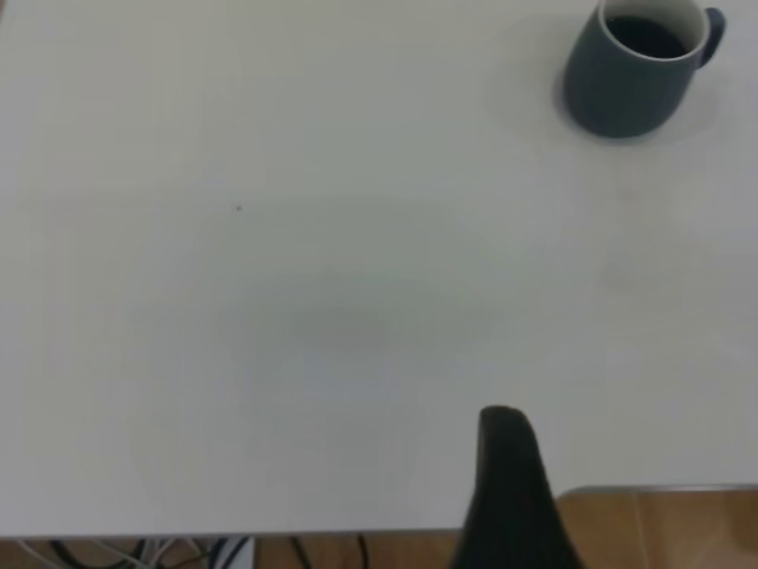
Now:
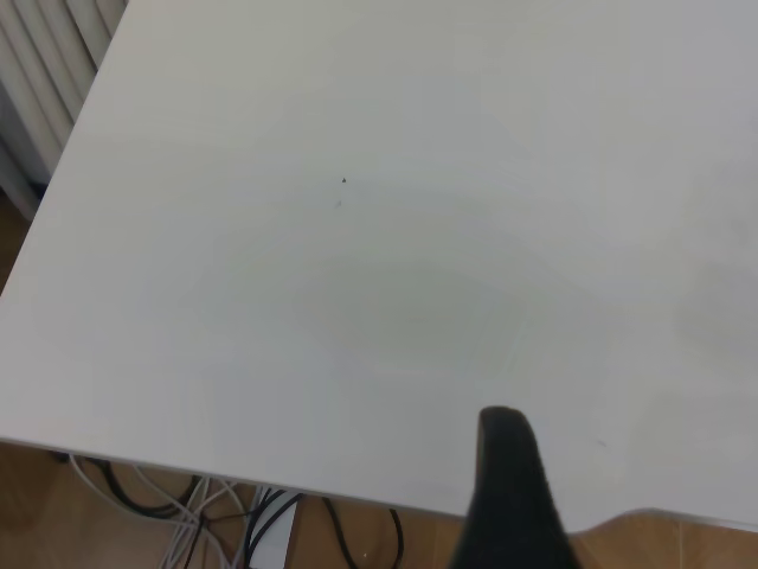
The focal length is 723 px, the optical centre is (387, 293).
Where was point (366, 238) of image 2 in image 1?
[268, 263]
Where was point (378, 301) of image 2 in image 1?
[289, 325]
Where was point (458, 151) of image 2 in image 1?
[349, 161]
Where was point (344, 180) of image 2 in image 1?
[238, 209]
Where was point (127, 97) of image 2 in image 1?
out of view
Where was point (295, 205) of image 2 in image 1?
[189, 240]
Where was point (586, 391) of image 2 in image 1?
[508, 381]
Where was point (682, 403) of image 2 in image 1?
[600, 377]
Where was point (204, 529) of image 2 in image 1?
out of view
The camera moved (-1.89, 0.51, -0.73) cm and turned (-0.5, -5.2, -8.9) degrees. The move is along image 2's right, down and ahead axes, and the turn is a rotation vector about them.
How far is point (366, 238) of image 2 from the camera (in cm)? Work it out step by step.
Match in image 1: (268, 263)
Lens distortion: small
Without the rotation = (268, 263) rotated by (0.5, 5.2, 8.9) degrees = (341, 244)
Shift in x = 341 - 366 = -25 px
Pixels from centre = 341 - 387 = -46 px
Depth = (focal length * move right - pixels from centre * move ahead) / shift = (723 * (-1.89) - (-46) * (-0.73)) / (-25) = (-1366.47 - 33.58) / (-25) = -1400.05 / (-25) = 56.0 cm
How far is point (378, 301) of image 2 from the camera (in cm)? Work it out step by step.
Match in image 1: (289, 325)
Lens distortion: small
Without the rotation = (289, 325) rotated by (0.5, 5.2, 8.9) degrees = (352, 308)
Shift in x = 352 - 378 = -26 px
Pixels from centre = 352 - 387 = -35 px
Depth = (focal length * move right - pixels from centre * move ahead) / shift = (723 * (-1.89) - (-35) * (-0.73)) / (-26) = (-1366.47 - 25.55) / (-26) = -1392.02 / (-26) = 53.5 cm
